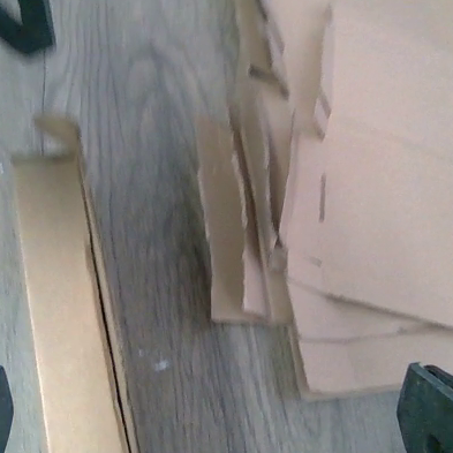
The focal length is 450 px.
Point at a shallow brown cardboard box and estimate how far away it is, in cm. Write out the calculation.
Pixel: (91, 451)
Edge pixels: (31, 321), (112, 309)
Span in pixels = √((112 − 31)² + (321 − 309)²) = 82 px
Physical span ≈ 3.3 cm
Distance from the camera = focal length × physical span ÷ span in pixels = 450 × 3.3 ÷ 82 = 18.1 cm
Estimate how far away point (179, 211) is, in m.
0.374
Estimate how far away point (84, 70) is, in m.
0.395
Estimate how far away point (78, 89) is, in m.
0.386
